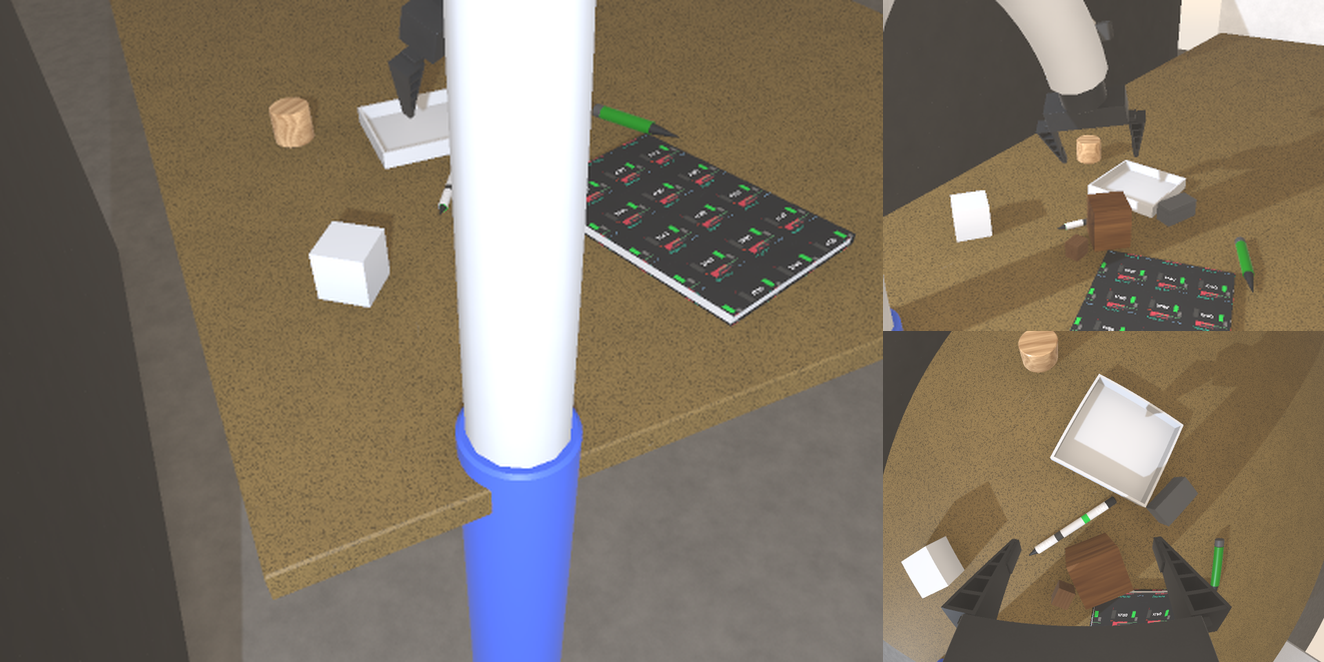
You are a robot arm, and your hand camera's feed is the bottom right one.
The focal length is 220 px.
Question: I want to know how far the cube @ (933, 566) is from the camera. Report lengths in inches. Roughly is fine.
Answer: 7 inches

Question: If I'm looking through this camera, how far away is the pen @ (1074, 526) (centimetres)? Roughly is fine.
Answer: 25 centimetres

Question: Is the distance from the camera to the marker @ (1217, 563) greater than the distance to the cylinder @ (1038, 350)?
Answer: yes

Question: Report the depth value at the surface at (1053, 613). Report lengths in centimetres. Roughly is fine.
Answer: 26 centimetres

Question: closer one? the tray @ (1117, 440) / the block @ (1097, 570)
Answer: the block

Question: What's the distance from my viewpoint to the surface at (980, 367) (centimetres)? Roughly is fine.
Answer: 22 centimetres

